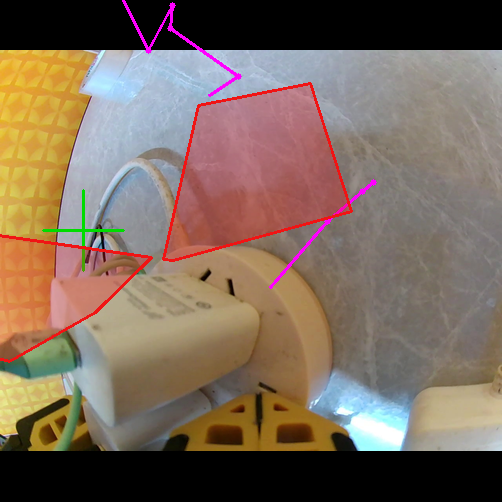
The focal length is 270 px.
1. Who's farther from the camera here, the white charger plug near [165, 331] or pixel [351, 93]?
pixel [351, 93]
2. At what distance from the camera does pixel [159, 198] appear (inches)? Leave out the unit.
7.0
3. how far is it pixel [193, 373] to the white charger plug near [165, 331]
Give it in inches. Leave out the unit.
0.7
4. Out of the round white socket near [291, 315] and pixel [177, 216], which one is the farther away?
pixel [177, 216]
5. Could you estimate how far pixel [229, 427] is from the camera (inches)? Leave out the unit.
2.7
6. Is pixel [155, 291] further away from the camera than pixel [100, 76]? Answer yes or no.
No
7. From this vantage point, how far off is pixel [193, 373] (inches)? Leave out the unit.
2.7
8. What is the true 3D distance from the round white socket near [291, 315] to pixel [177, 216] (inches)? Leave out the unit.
3.8
